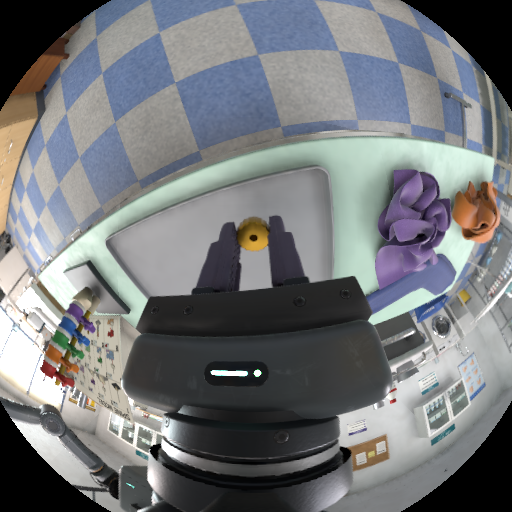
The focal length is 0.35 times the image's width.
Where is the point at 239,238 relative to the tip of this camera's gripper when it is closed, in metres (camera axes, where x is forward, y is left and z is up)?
(-0.009, 0.012, -0.006)

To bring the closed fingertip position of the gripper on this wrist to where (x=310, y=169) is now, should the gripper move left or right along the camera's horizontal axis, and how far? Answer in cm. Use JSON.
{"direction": "right", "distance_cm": 5.3}

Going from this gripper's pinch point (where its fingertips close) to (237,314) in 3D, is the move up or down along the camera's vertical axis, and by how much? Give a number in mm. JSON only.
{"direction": "down", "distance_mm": 41}

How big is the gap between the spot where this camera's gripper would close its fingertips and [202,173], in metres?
0.086

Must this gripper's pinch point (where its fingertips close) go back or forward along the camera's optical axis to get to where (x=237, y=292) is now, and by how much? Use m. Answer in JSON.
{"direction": "back", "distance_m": 0.083}

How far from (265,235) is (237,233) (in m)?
0.022

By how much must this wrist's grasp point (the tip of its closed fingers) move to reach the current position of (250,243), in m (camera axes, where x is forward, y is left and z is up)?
(-0.007, 0.003, -0.010)

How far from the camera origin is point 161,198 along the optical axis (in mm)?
179

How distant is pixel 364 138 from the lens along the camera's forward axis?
0.443ft

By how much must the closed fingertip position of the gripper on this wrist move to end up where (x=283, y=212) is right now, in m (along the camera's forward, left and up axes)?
(0.037, -0.032, 0.028)

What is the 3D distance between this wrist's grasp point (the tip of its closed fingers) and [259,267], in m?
0.092

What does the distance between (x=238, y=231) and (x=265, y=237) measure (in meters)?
0.022

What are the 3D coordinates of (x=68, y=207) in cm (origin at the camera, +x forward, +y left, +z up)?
(89.7, 167.5, 43.3)

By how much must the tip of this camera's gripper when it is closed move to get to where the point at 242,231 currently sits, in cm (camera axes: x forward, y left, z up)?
(-1.4, 0.9, -0.1)

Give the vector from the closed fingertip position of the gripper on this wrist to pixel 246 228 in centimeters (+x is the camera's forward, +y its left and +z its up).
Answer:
(-1.5, 0.6, 0.1)

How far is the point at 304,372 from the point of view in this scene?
0.131 ft

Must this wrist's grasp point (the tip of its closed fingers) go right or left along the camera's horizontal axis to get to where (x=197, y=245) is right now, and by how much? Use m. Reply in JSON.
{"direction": "left", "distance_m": 0.072}

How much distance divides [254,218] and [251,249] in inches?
1.05

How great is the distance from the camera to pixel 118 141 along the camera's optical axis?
0.693 metres

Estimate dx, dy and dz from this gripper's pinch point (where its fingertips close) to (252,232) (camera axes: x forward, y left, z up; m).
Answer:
(-0.013, 0.001, -0.001)
